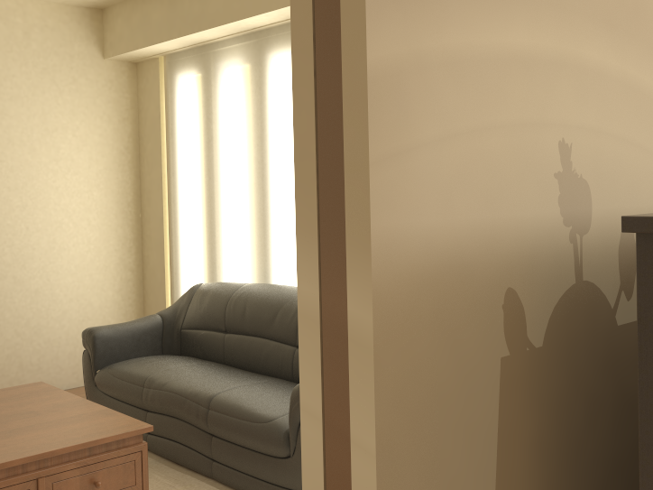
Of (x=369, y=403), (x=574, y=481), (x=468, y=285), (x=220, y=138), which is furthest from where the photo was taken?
(x=220, y=138)

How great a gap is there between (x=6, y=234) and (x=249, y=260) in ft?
6.11

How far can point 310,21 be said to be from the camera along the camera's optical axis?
822 millimetres

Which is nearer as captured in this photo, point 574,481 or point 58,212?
point 574,481

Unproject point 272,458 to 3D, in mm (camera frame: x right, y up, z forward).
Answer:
(-258, -1016, 3854)

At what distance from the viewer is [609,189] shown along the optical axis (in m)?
1.10

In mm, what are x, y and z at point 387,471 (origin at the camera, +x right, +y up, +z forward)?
(60, -224, 808)

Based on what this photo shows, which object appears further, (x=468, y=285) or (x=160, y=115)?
(x=160, y=115)

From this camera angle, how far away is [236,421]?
4.01 meters

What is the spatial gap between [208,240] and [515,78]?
5.06 m

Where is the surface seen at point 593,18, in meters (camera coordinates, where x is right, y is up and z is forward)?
(0.35, 0.30, 1.06)

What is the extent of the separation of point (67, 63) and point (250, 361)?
9.50 feet

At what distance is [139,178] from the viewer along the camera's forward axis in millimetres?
6572

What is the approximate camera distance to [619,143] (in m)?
1.12

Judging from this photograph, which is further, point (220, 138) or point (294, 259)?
point (220, 138)

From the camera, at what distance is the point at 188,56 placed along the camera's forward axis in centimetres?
593

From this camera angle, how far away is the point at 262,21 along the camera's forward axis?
505cm

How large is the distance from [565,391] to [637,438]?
0.21 metres

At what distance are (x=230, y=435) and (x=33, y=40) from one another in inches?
140

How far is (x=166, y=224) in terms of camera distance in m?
6.37

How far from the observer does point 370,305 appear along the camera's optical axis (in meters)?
0.79

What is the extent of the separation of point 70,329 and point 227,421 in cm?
264

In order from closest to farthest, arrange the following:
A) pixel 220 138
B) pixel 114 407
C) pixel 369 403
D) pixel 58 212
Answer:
pixel 369 403
pixel 114 407
pixel 220 138
pixel 58 212
